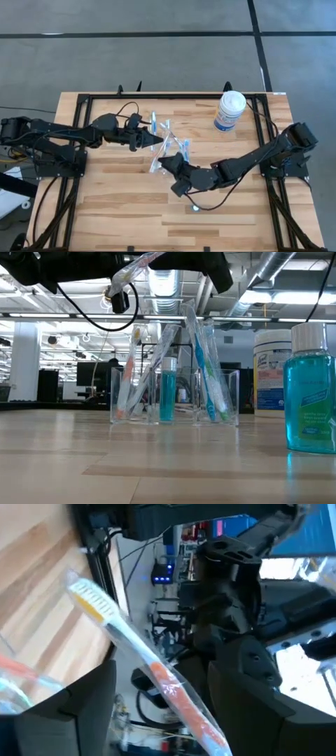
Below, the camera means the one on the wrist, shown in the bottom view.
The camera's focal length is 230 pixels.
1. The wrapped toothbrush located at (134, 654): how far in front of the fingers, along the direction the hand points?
Approximately 2.2 cm
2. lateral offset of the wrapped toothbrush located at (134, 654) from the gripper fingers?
Left: 1.4 cm
